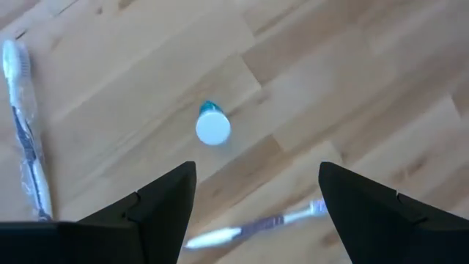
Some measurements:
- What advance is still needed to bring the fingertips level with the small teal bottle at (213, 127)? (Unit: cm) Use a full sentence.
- Along where the gripper points, the separation between its tips and the small teal bottle at (213, 127) is 5.1 cm.
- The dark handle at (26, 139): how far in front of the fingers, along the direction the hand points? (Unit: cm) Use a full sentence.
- The gripper's remaining advance to be level with the dark handle at (26, 139) is 10.8 cm.
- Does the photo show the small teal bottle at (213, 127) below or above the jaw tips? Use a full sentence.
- The small teal bottle at (213, 127) appears above the jaw tips in the photo.
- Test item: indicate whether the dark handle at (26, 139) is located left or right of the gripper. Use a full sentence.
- Compared with the jaws, the dark handle at (26, 139) is off to the left.
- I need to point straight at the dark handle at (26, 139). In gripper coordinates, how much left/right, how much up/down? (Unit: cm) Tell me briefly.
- Move 20.7 cm left and 2.5 cm down.
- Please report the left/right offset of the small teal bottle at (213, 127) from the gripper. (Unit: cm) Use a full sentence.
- The left/right displacement of the small teal bottle at (213, 127) relative to the tool tip is 2.5 cm left.
